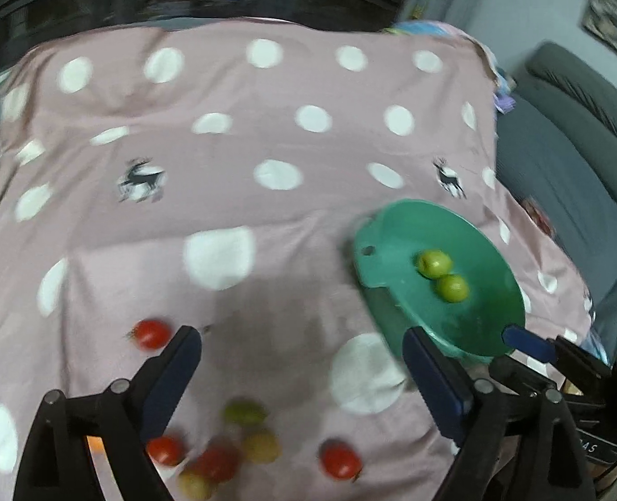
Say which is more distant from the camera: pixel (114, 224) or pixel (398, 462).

Farther: pixel (114, 224)

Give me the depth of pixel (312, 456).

About 172mm from the camera.

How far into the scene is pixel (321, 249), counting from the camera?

The camera is 279mm from pixel (321, 249).

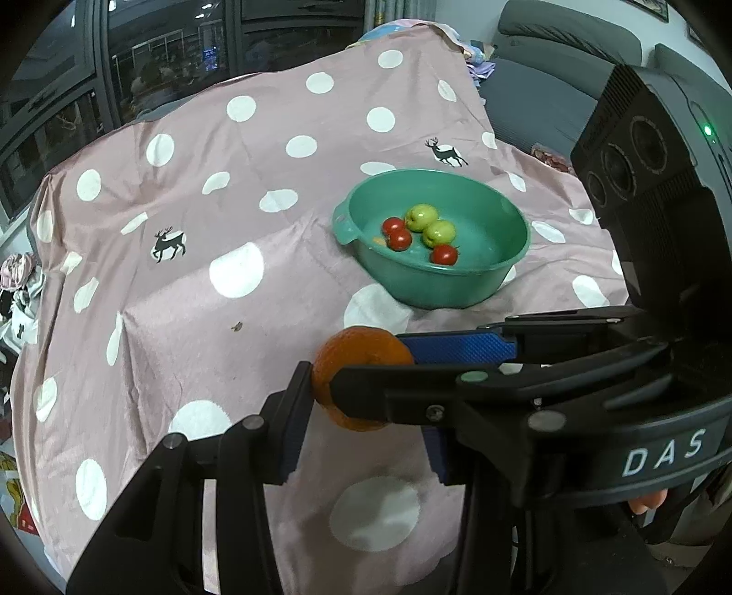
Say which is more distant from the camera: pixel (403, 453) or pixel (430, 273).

Farther: pixel (430, 273)

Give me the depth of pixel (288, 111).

About 517mm from the camera.

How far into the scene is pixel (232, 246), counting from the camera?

The camera is 355mm from pixel (232, 246).

